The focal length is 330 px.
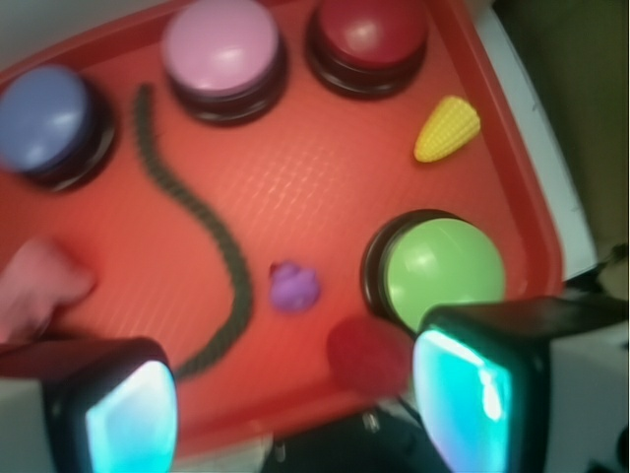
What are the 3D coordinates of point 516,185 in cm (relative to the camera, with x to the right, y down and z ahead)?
(15.0, -3.8, 21.6)

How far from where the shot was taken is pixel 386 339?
183mm

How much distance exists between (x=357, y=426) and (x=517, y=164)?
203 mm

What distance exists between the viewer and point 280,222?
0.738 ft

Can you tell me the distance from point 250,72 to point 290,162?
0.207 ft

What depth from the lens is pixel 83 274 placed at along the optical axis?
22.0 cm

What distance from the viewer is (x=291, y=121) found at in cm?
22.9

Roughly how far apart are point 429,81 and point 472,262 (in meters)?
0.137

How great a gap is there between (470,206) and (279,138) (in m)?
0.143

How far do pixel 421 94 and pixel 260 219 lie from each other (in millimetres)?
147

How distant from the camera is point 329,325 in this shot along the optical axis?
0.219 meters

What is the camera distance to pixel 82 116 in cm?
20.7

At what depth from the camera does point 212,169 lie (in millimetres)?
228

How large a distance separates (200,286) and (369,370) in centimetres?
12.3

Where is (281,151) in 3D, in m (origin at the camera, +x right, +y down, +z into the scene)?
(-0.013, -0.063, 0.228)

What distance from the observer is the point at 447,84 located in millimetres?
230

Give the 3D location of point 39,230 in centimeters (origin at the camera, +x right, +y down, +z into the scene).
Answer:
(-19.2, -0.8, 22.8)

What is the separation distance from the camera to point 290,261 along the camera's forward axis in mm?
222
